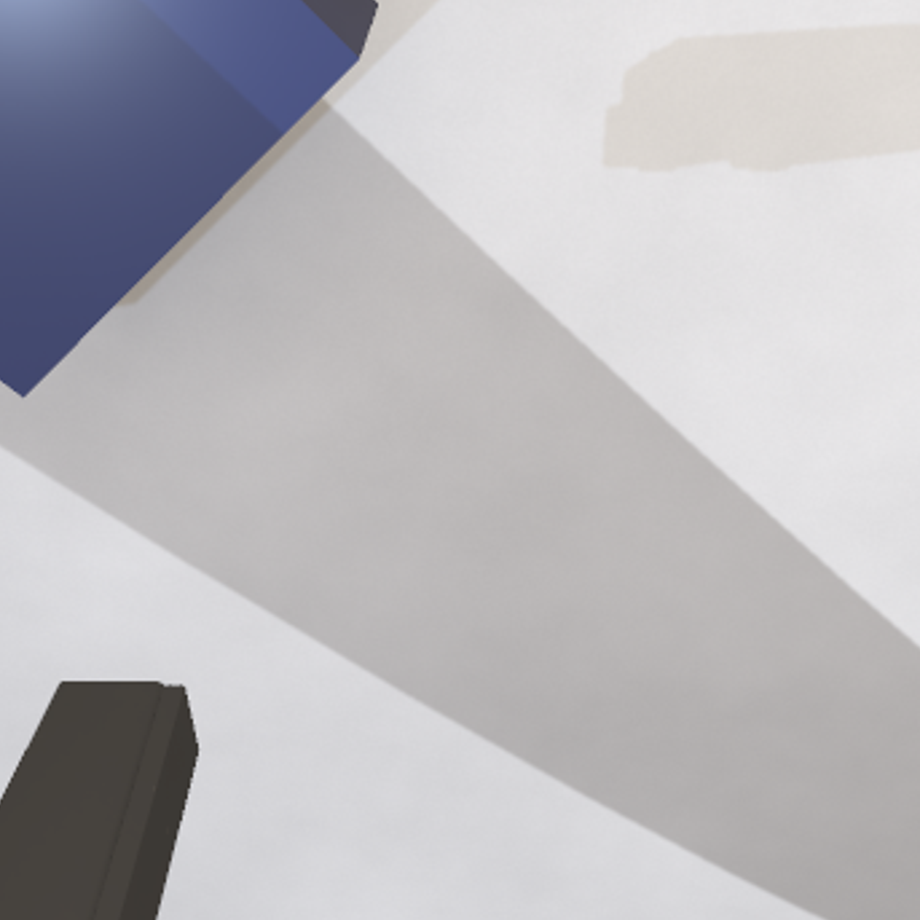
In the pointing direction, the distance still to close between the jaws and the block is 0.086 m.
Relative to the jaws, the side-to-side position of the block is 0.064 m to the left.
Right now, the point at (580,320) is 0.116 m from the gripper tips.
